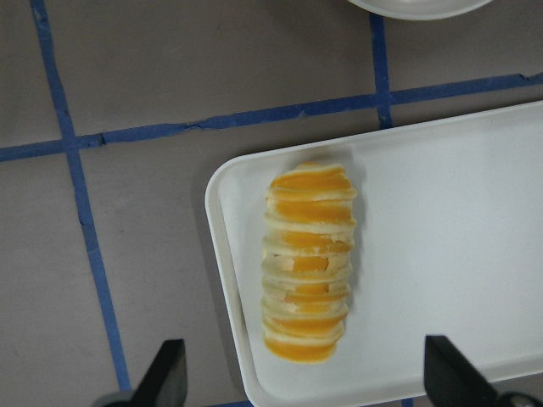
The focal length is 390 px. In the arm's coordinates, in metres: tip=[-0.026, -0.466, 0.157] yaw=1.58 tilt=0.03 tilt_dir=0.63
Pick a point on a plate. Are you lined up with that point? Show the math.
Plate: pixel (447, 253)
Spot straight below the gripper: (288, 264)
Offset right in the image ≈ 0.129 m
Offset up in the image ≈ -0.005 m, after correcting for the viewing angle (in raw pixels, the point is above the landing spot)
Image right, in the arm's axes = (cos(yaw), sin(yaw)) = (cos(1.58), sin(1.58)) = (-0.009, 1.000)
Image up, in the arm's axes = (-sin(yaw), cos(yaw)) = (-1.000, -0.009)
Move = offset right × image right + offset up × image up = 0.129 × (-0.009, 1.000) + (-0.005) × (-1.000, -0.009) = (0.004, 0.129) m
Target = tip + move = (-0.026, -0.466) + (0.004, 0.129) = (-0.022, -0.337) m
Distance to move = √(0.004² + 0.129²) = 0.129 m
Lined up (within 0.02 m)? 0.129 ≥ 0.02, so no
